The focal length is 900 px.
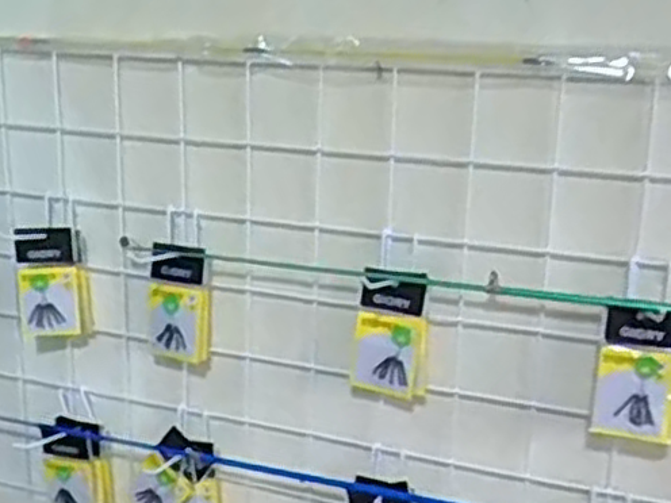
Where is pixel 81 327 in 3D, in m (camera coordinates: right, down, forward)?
(-0.216, 0.065, 0.764)

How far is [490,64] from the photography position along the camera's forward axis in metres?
0.61

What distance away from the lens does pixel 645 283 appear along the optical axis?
0.61 meters

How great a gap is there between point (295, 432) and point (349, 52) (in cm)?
31.0

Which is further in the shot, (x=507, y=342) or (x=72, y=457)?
(x=72, y=457)

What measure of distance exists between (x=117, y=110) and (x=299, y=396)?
0.903 ft

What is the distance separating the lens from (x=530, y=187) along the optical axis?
0.62 m

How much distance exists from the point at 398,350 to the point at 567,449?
5.58 inches

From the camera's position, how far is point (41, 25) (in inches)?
29.80

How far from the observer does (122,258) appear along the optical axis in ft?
2.47

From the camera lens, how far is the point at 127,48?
27.77 inches

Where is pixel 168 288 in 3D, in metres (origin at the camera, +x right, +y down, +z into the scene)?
(-0.134, 0.030, 0.721)

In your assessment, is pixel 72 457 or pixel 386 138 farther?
pixel 72 457

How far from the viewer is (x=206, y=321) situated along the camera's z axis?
2.382 ft

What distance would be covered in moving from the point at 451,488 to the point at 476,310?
147 millimetres

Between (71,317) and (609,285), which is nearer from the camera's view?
(609,285)

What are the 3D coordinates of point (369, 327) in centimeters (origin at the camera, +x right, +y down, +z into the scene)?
(2.6, 5.7, 67.3)

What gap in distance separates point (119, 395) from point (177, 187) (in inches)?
7.85

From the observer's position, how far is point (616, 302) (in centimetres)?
60.2

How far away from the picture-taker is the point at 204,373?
2.486ft

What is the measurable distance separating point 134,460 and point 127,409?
47mm
